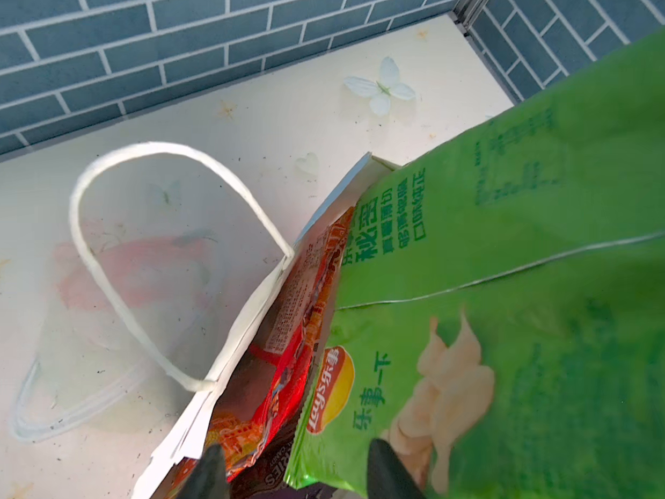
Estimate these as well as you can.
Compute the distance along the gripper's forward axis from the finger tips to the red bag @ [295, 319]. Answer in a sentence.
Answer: The approach depth from the fingertips to the red bag @ [295, 319] is about 134 millimeters.
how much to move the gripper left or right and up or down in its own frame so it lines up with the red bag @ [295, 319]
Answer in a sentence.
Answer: The alignment correction needed for the red bag @ [295, 319] in the gripper's own frame is 1 millimeter left and 67 millimeters down.
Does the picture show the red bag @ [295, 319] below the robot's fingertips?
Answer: No.
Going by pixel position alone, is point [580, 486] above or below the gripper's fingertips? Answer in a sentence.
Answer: In the picture, point [580, 486] is below the gripper's fingertips.
